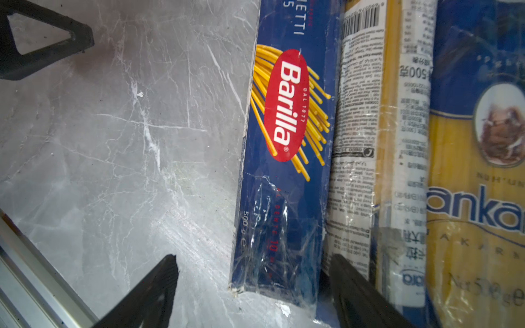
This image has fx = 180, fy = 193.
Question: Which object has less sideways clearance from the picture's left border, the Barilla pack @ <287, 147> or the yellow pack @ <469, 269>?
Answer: The Barilla pack

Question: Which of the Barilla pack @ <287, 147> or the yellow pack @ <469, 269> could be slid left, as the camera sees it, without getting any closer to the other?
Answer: The Barilla pack

